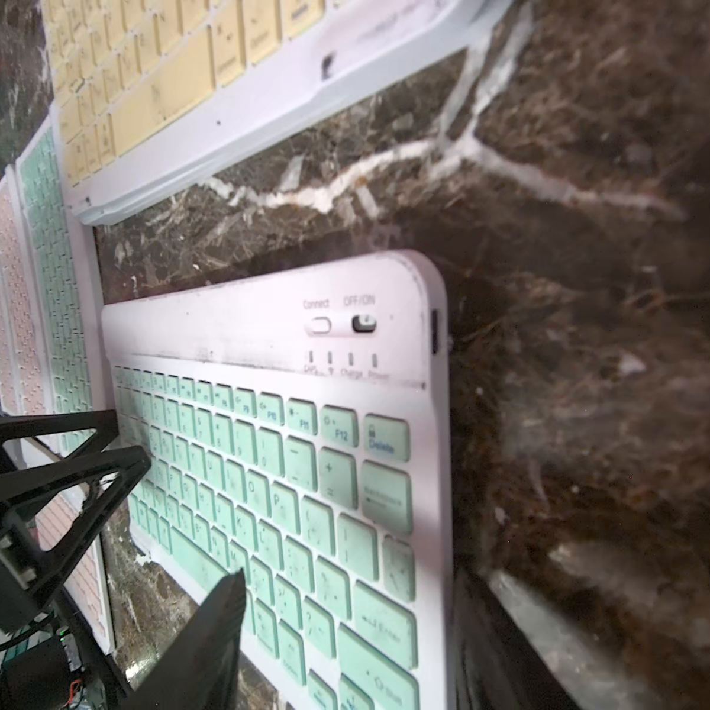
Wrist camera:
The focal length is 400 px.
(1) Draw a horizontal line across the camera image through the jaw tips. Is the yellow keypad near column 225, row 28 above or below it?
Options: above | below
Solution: above
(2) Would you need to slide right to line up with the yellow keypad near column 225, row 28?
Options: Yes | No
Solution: No
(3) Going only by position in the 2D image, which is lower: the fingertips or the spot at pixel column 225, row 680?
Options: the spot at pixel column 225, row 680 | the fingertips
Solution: the spot at pixel column 225, row 680
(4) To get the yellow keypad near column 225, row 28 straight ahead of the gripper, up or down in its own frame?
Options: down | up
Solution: up
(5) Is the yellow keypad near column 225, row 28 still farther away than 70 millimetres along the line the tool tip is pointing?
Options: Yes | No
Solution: Yes
